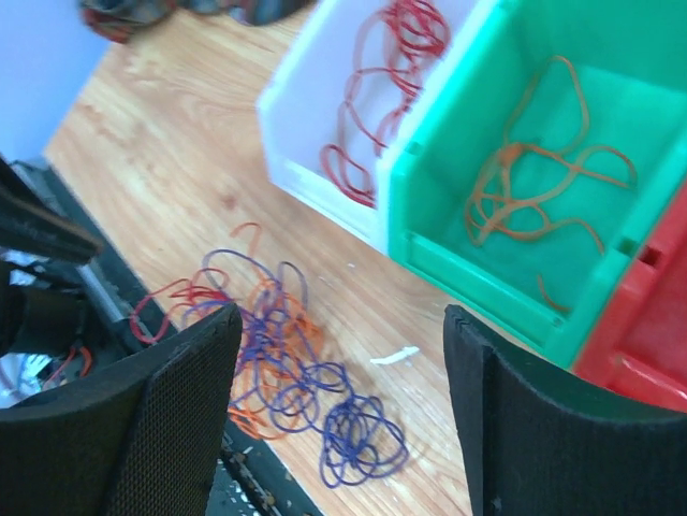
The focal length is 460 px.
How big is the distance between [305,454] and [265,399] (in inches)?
2.02

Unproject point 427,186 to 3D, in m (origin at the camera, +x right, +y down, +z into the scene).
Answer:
(0.048, -0.040, 0.259)

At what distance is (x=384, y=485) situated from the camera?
0.285 metres

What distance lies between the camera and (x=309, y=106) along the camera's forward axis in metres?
0.330

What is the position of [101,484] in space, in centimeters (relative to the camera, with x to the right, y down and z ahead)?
(-3.6, 3.4, 7.0)

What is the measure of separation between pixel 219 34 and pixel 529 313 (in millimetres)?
430

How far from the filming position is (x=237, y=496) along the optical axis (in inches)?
13.32

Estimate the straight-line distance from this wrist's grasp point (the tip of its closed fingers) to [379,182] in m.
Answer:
0.124

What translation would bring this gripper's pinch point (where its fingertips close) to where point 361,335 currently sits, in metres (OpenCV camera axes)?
(0.012, 0.035, 0.169)

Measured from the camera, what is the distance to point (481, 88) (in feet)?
0.817

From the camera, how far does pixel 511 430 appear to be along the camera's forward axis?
3.20 inches

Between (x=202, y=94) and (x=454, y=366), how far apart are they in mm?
435

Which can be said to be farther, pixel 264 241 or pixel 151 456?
pixel 264 241

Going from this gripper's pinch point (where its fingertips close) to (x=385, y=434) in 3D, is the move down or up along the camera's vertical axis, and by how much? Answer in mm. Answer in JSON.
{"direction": "down", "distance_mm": 94}

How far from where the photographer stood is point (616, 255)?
18.2 centimetres

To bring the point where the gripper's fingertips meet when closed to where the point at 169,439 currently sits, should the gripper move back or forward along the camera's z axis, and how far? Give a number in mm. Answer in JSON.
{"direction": "back", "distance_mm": 56}

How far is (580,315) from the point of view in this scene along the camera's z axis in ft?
0.658

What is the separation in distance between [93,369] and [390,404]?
0.302 m

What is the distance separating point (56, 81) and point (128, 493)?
69.0 centimetres

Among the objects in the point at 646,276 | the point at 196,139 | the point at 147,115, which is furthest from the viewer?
the point at 147,115

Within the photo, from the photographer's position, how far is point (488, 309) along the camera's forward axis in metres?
0.245

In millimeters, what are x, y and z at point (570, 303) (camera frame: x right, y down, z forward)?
(128, 26, 253)

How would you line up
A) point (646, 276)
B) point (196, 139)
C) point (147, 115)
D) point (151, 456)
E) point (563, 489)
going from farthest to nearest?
1. point (147, 115)
2. point (196, 139)
3. point (646, 276)
4. point (151, 456)
5. point (563, 489)

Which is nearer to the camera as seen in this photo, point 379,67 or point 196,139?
point 379,67

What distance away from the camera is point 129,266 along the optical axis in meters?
0.468

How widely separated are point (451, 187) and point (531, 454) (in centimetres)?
22.2
